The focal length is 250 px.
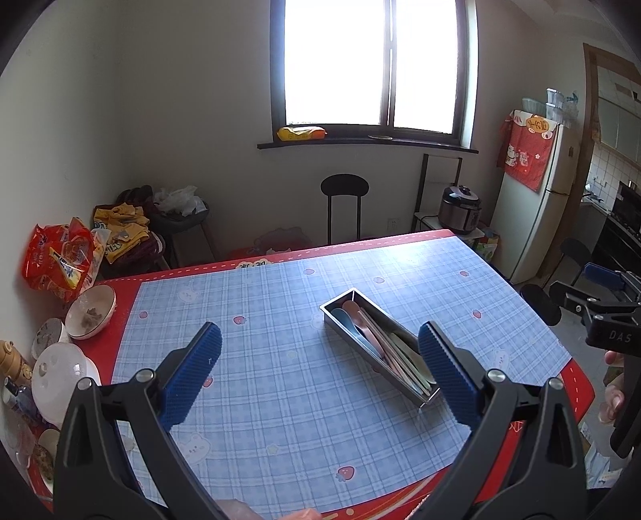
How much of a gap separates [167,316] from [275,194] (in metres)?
0.96

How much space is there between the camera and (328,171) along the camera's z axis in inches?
52.80

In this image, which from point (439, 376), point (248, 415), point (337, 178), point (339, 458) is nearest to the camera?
point (439, 376)

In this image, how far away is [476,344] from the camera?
44.4 centimetres

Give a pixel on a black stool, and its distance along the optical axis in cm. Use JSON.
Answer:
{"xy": [345, 188], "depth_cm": 124.5}

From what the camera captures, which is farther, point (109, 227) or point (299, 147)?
point (299, 147)

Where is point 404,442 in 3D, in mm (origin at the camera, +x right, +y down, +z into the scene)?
(132, 298, 297)

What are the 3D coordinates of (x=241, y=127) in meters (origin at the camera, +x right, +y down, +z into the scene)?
(-0.401, -0.650, 1.087)

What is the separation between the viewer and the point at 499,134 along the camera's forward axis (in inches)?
56.99

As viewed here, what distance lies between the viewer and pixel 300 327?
503mm

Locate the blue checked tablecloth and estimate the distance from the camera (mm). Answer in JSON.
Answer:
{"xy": [281, 352], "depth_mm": 452}

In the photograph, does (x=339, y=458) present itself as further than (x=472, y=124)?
No

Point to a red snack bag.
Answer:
(56, 260)

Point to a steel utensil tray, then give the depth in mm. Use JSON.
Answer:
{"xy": [345, 304], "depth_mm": 528}

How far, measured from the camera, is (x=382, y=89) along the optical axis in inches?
49.71

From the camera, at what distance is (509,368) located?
37.9 centimetres

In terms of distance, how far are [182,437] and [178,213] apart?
96.3 cm

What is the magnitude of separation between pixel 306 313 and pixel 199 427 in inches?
13.05

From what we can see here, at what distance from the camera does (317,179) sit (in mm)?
1348

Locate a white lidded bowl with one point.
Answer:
(60, 376)

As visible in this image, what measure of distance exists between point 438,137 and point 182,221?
69.06 inches

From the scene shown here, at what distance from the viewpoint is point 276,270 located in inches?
25.83
